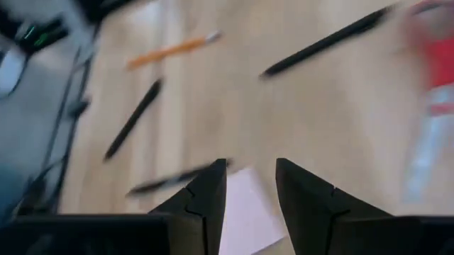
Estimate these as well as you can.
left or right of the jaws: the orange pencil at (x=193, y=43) left
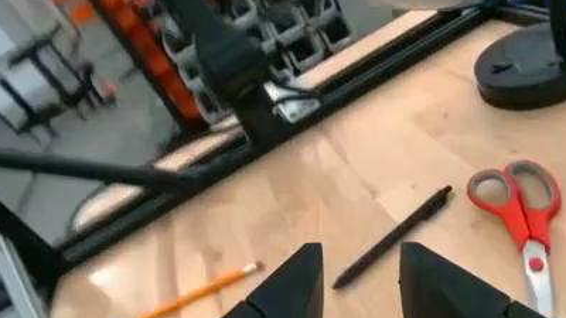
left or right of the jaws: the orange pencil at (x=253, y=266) left
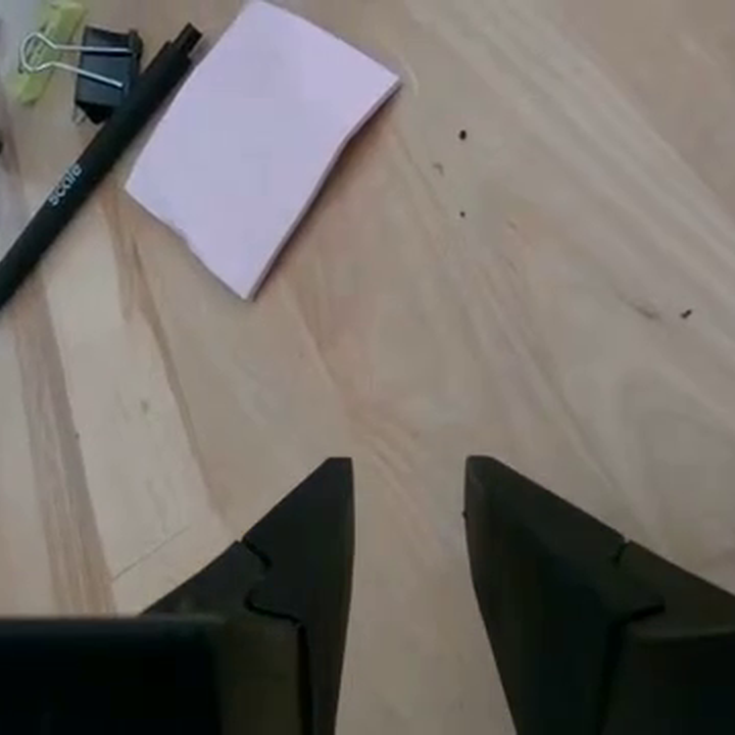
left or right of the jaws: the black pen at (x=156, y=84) left
